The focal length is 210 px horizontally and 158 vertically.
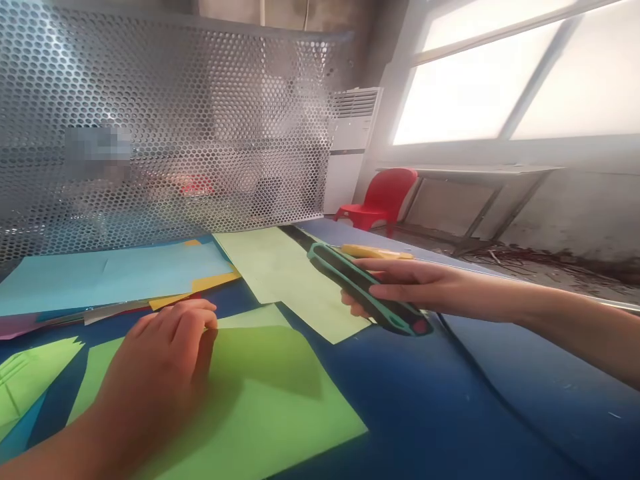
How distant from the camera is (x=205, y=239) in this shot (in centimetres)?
42.5

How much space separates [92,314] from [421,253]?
547 millimetres

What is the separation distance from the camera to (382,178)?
2.179 metres

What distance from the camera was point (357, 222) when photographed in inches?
87.99

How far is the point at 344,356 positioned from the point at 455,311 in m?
0.110

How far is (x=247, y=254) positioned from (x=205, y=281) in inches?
4.46

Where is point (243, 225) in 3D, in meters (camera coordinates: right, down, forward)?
(-0.193, -0.053, 0.522)

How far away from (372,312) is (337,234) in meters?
0.336

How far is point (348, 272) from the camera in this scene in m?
0.243

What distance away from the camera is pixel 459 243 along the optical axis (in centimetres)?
231.9

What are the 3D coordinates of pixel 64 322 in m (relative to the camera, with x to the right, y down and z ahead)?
(-0.304, 0.140, 0.167)

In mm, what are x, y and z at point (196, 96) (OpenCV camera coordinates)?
(-429, -703, 659)

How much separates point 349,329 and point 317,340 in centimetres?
3.9

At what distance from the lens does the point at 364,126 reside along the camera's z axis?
2.451 metres

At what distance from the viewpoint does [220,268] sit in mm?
322

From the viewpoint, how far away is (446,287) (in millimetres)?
215

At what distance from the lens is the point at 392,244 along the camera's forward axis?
513 mm

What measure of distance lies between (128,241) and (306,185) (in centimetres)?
49.1
